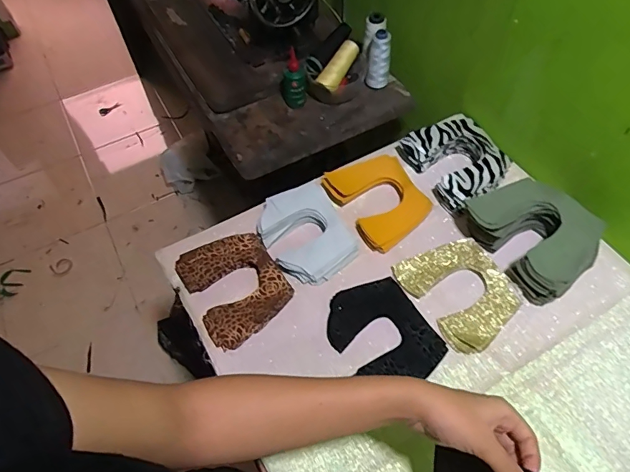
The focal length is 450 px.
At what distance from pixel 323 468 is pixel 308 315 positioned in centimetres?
19.9

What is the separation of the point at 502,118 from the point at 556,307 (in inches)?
12.91

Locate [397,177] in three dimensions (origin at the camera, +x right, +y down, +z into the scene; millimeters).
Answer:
(139, -99, 760)

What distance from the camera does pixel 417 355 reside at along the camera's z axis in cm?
59.8

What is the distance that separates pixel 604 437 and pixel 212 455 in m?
0.482

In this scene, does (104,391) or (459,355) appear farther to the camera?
(459,355)

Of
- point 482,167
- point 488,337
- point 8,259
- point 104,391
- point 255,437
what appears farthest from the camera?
point 8,259

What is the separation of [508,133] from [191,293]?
585 millimetres

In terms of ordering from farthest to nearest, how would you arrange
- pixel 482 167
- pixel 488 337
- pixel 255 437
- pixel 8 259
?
pixel 8 259 → pixel 482 167 → pixel 488 337 → pixel 255 437

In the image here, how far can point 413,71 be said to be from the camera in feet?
3.076

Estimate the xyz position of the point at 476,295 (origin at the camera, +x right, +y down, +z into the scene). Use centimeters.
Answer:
(23.6, 8.6, 66.1)

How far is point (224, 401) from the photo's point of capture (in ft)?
1.215

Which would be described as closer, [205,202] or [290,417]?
[290,417]

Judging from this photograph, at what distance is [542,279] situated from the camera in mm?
613

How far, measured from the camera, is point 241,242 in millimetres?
693

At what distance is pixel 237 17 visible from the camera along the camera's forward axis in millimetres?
1055

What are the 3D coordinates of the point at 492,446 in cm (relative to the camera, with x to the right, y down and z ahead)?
(14.9, 17.8, 38.1)

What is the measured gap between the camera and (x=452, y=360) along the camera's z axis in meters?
0.610

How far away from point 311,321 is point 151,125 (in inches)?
67.90

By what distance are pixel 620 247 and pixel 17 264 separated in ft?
6.068

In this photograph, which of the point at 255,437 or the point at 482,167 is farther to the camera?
the point at 482,167

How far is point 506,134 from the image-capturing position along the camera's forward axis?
0.768m

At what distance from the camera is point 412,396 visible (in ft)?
1.288
